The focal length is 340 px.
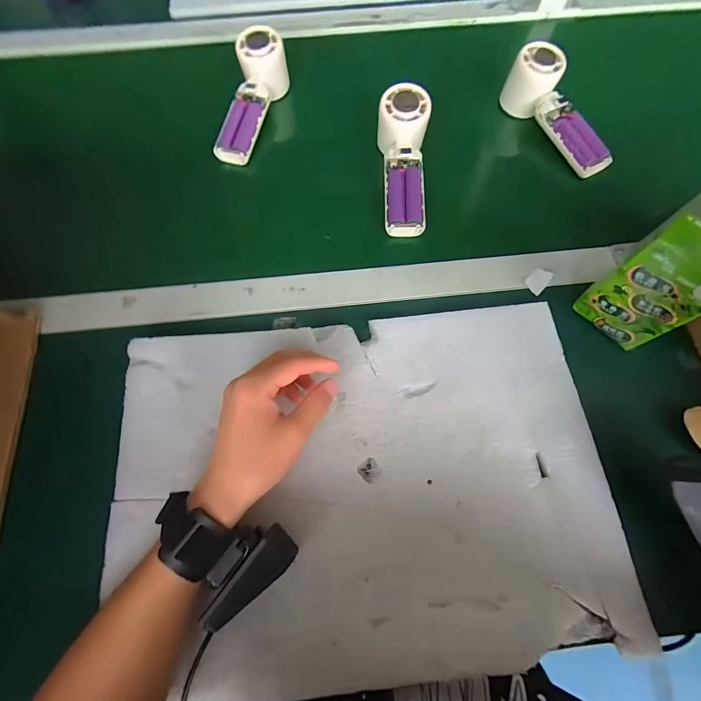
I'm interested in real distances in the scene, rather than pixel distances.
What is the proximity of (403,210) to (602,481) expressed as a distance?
12.32 inches

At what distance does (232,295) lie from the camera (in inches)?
14.06

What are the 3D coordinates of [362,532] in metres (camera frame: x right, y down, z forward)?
(0.010, 0.146, 0.275)

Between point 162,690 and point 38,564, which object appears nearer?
point 162,690

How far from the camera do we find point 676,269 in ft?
0.829

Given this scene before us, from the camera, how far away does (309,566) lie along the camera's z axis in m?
0.265

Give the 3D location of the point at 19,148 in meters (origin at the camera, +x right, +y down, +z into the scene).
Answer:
(-0.933, -0.568, 0.963)

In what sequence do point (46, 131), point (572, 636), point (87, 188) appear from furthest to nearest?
point (87, 188) > point (46, 131) > point (572, 636)

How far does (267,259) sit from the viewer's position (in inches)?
31.16

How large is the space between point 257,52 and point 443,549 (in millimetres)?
564

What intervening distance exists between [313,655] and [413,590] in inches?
3.31

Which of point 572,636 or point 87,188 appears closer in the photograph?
point 572,636

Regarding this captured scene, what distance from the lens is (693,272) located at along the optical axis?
0.802 ft

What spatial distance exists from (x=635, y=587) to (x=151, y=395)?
0.421m

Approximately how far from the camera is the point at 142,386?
309mm

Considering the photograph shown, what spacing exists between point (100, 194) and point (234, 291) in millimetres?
1160

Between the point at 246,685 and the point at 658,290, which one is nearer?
the point at 246,685

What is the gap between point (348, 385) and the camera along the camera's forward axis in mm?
311

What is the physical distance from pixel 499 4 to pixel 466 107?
0.430 ft

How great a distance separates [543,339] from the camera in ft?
1.061

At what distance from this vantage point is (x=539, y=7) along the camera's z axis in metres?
0.499

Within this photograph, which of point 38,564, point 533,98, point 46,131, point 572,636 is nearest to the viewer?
point 572,636

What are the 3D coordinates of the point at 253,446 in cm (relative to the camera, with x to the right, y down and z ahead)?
(-6.7, 6.6, 23.6)
